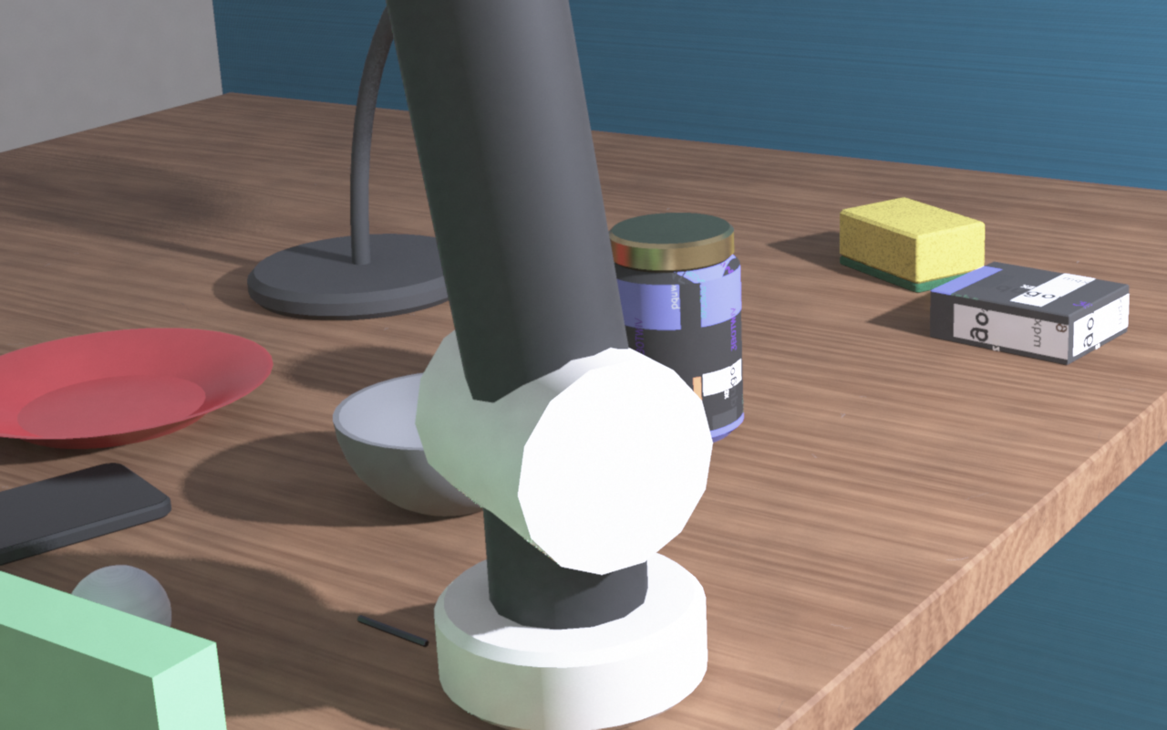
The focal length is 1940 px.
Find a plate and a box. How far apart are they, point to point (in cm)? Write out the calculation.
Plate: at (123, 384), depth: about 113.0 cm
Box: at (1029, 312), depth: about 109.9 cm
Offset across the image: about 52.3 cm
Depth offset = 113.0 - 109.9 = 3.1 cm
Total distance = sqrt(offset across the image^2 + depth offset^2) = sqrt(52.3^2 + 3.1^2) = 52.4 cm
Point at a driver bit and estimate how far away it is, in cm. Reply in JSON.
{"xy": [393, 630], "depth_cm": 81.7}
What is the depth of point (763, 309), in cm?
121.8
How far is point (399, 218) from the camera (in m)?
1.48
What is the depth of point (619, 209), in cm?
147.0
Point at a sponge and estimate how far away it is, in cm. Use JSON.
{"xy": [910, 244], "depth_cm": 122.9}
